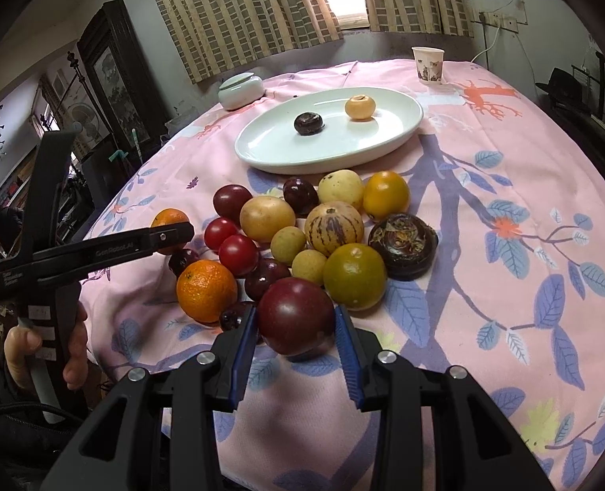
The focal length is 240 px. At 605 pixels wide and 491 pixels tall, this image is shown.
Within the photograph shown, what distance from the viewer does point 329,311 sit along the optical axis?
0.377ft

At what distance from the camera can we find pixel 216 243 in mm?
205

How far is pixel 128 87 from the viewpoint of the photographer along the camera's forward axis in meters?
1.081

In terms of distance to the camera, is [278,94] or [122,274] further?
[278,94]

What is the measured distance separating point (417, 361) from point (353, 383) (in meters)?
0.063

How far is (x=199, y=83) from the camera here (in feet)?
4.036

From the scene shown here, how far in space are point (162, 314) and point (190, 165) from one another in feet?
0.996

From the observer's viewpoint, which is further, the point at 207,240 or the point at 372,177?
the point at 207,240

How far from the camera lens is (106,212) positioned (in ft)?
1.345

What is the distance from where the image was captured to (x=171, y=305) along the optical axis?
18.8cm

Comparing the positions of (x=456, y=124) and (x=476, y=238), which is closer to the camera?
(x=476, y=238)

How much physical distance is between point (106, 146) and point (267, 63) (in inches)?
59.93

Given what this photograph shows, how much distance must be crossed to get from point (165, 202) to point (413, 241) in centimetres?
34.8

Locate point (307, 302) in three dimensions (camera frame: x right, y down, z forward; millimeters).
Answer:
(2, 26, 111)

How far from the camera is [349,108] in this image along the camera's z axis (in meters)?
0.304

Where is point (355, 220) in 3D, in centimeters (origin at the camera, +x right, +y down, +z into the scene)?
(3.5, -1.7, 16.0)

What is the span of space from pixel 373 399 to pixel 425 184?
194mm

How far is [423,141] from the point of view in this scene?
245 mm

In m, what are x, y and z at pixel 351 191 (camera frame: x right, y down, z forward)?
(0.038, -0.042, 0.183)

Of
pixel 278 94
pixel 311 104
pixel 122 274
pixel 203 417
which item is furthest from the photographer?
pixel 278 94

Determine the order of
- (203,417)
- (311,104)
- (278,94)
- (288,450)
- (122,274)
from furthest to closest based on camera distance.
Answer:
1. (278,94)
2. (311,104)
3. (122,274)
4. (288,450)
5. (203,417)

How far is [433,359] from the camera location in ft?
0.361

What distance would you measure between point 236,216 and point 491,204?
0.232 meters
